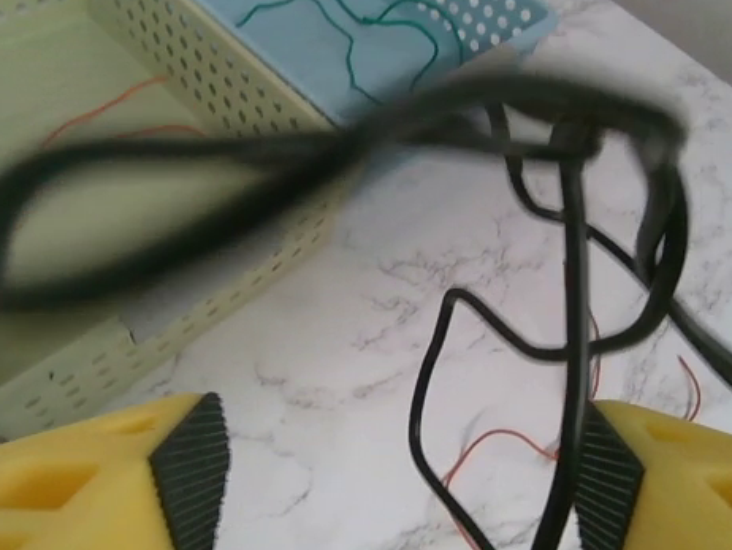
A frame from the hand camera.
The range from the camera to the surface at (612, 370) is 374 mm.
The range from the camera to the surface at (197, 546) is 90 mm.
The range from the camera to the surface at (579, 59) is 536 mm.
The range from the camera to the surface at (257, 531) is 298 mm.
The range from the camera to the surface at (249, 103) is 367 mm.
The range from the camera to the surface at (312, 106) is 335 mm.
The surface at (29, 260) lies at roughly 347 mm from the camera.
